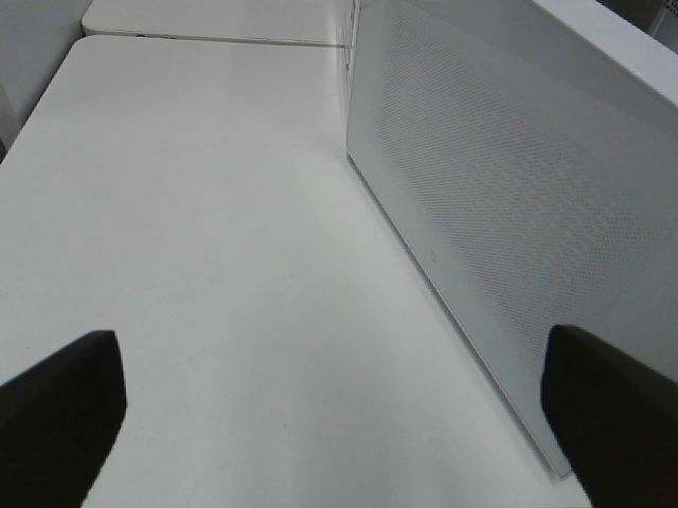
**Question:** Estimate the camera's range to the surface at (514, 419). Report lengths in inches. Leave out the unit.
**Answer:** 13.9

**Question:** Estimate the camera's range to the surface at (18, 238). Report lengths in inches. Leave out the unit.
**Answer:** 17.1

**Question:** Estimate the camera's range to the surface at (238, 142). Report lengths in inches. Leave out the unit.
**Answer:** 20.9

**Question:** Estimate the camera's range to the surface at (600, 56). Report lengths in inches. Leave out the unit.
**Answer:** 8.9

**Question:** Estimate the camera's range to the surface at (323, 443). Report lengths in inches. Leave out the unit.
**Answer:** 13.2

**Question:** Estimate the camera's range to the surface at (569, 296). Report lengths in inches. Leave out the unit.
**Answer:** 11.1

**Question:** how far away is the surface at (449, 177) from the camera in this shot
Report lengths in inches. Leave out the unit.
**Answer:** 14.2

